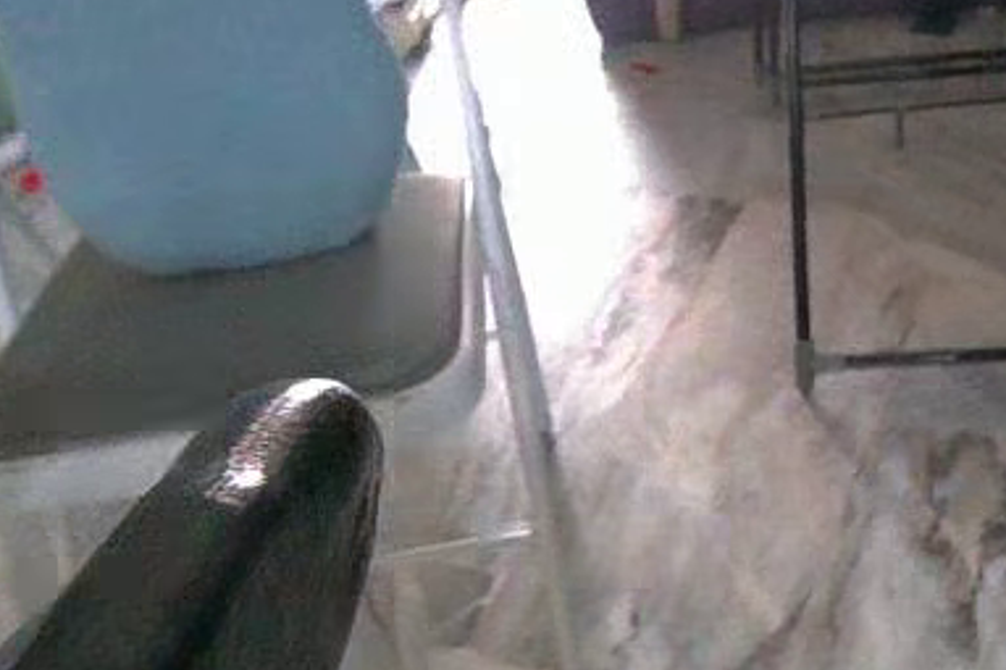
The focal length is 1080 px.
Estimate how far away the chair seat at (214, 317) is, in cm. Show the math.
True size ≈ 35.1 cm
Endpoints: (2, 355), (462, 274)
Size in pixels = sqrt((462 - 2)^2 + (355 - 274)^2) = 467 px
Distance = focal length * true size / size in pixels = 1080 * 35.1 / 467 = 81.2 cm
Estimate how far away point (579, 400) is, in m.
1.31
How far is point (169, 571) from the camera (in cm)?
6.8
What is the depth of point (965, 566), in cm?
107.0
